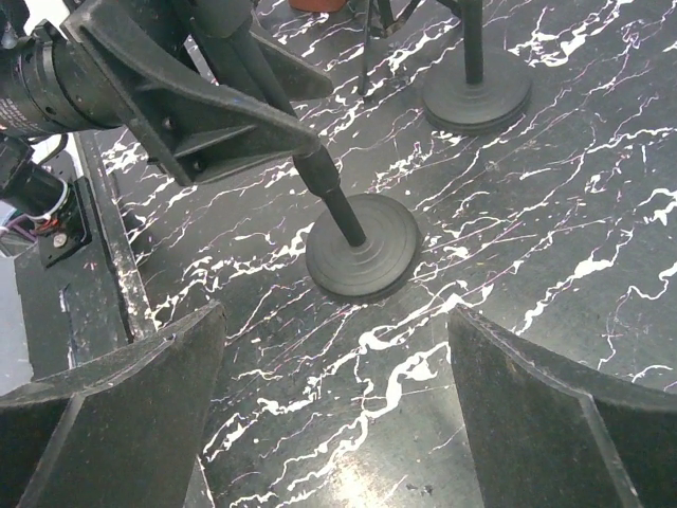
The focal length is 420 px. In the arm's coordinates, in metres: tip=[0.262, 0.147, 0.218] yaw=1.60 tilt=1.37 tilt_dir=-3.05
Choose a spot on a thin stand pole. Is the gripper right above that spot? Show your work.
Thin stand pole: at (471, 25)
Going straight down, the gripper lands at: (413, 403)
Error right in the picture ~ 0.089 m
Error up in the picture ~ 0.296 m
Picture right, in the arm's axes = (cos(yaw), sin(yaw)) = (cos(1.60), sin(1.60)) = (-0.029, 1.000)
Picture up, in the arm's axes = (-sin(yaw), cos(yaw)) = (-1.000, -0.029)
Move = error right * picture right + error up * picture up = 0.089 * (-0.029, 1.000) + 0.296 * (-1.000, -0.029) = (-0.299, 0.080) m
Target = tip + move = (0.262, 0.147) + (-0.299, 0.080) = (-0.037, 0.227) m
Distance to move = sqrt((-0.299)**2 + 0.080**2) = 0.310 m
Lined up (within 0.02 m)? 0.310 >= 0.02, so no
